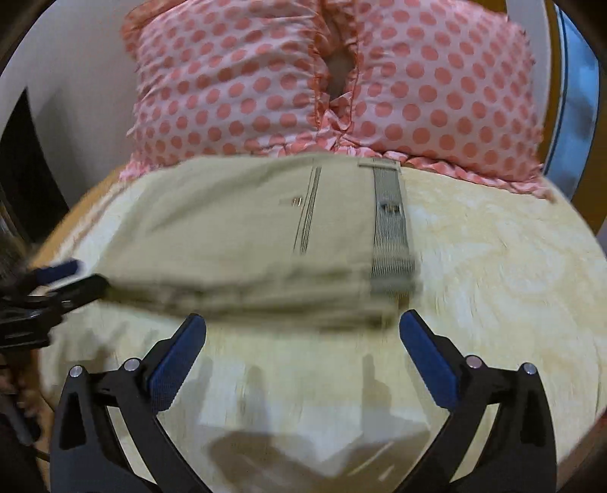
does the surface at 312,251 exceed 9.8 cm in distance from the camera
yes
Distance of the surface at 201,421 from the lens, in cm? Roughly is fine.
Its depth is about 10 cm.
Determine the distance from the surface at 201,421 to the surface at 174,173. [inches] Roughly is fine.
Estimated: 12 in.
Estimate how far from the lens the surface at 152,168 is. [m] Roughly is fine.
Roughly 0.42 m from the viewpoint.
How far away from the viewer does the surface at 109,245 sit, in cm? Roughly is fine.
About 19 cm.
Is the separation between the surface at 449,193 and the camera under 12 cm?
no
